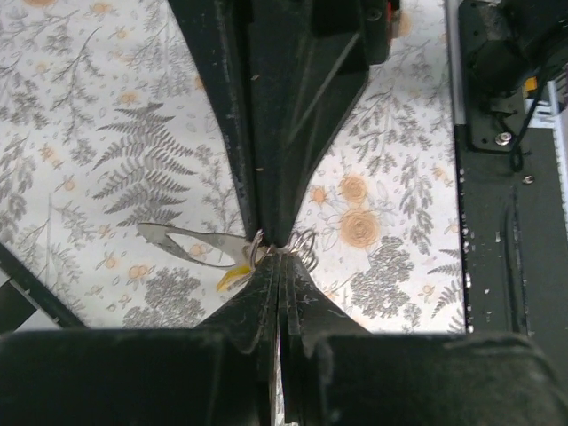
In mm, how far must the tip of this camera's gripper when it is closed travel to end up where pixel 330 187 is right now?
258

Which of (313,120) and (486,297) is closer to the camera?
(313,120)

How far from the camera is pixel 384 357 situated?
3.1 cm

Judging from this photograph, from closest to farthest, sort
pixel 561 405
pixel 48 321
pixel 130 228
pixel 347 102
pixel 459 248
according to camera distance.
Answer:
1. pixel 561 405
2. pixel 347 102
3. pixel 48 321
4. pixel 130 228
5. pixel 459 248

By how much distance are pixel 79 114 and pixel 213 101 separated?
34.1 cm

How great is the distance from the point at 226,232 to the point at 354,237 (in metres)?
0.13

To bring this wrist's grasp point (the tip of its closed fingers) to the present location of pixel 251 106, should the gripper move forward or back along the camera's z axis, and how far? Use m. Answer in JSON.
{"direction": "back", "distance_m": 0.034}

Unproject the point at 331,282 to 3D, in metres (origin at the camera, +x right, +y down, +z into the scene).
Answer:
(0.047, 0.068, 0.373)

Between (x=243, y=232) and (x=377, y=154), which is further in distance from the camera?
(x=377, y=154)

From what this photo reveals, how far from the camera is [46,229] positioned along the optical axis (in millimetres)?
361

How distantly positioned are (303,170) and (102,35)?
0.39 meters

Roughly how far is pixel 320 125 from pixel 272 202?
0.131 ft

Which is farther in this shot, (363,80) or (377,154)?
(377,154)

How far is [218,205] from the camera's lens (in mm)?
383

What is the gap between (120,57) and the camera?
413 mm

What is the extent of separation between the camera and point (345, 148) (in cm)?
41.1

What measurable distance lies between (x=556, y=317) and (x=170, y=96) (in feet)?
1.52

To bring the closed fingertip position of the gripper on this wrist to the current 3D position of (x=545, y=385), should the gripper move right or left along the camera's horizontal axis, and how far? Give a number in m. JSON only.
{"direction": "right", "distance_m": 0.021}

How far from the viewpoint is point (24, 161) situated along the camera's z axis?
14.78 inches

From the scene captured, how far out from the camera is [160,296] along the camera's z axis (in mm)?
356

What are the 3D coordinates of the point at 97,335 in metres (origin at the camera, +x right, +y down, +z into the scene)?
(-0.016, 0.011, 0.033)

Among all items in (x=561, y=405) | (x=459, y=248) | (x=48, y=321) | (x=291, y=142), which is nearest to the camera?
(x=561, y=405)

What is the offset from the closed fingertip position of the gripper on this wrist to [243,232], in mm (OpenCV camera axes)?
(-40, -1, 228)

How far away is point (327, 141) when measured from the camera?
0.14 metres

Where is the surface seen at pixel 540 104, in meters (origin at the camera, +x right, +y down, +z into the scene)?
(0.306, -0.129, 0.446)

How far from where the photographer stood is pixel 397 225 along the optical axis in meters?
0.39

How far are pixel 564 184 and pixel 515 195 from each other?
67mm
